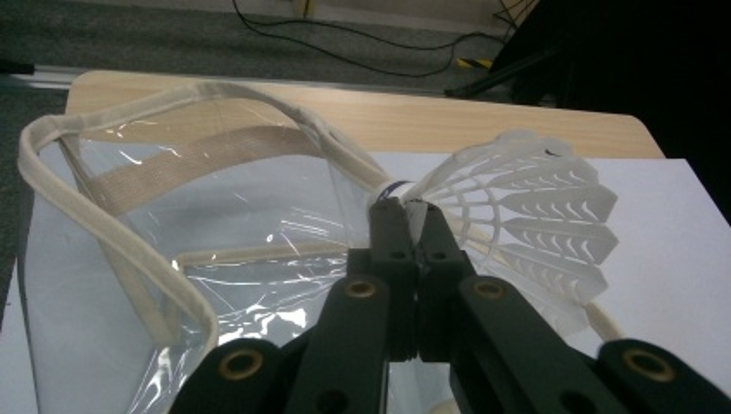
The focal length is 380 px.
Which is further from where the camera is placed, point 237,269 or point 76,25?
point 76,25

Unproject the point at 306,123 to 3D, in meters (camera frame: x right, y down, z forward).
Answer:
(-0.029, -0.040, 0.181)

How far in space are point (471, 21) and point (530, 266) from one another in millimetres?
1766

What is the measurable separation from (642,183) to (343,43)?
1.194 m

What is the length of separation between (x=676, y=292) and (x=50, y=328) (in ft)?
1.967

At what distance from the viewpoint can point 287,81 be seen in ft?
4.161

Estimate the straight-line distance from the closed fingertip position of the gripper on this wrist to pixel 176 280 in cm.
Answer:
8.9

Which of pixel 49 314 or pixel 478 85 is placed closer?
pixel 49 314

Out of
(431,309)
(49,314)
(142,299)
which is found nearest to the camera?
(431,309)

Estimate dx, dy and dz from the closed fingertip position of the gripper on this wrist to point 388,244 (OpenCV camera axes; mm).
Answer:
(-4, 1, -24)

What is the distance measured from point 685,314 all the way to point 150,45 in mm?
1426

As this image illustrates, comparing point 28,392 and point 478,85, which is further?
point 478,85

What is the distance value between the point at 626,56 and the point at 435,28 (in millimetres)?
768

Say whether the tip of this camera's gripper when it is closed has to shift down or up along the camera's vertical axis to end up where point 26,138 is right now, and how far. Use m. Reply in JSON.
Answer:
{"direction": "up", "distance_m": 0.038}

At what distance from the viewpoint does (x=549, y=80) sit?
1441mm

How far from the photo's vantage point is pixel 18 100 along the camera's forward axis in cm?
100.2

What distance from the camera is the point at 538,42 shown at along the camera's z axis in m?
1.350

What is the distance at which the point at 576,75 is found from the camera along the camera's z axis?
4.461 feet

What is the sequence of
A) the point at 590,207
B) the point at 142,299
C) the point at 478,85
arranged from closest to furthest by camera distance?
the point at 590,207
the point at 142,299
the point at 478,85

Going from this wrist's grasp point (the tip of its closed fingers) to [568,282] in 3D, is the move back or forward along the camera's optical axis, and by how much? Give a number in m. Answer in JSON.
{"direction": "forward", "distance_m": 0.042}

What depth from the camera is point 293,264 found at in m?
0.307

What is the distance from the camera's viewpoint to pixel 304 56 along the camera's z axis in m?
1.344

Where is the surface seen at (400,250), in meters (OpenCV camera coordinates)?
(0.008, 0.010, 0.086)

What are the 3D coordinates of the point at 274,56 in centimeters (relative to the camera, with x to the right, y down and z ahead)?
(-31.8, -52.7, 130.0)

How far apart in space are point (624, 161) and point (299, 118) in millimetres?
515

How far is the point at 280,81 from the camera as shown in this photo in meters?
1.259

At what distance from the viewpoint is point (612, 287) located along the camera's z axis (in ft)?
1.328
